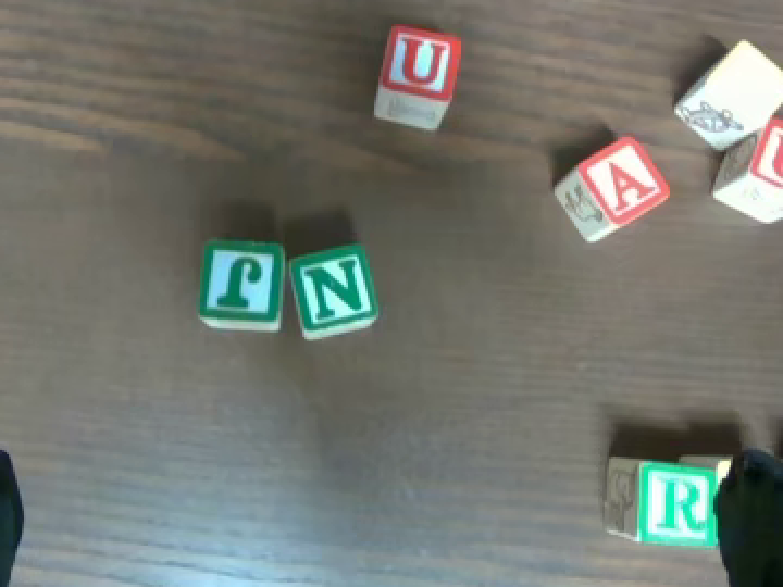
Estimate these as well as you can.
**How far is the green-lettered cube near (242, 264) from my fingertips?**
7.1 inches.

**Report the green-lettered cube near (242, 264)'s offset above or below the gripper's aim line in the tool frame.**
2.1 inches down.

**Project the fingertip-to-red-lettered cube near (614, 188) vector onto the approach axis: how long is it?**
7.7 inches.

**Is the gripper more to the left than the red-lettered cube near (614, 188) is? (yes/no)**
Yes.

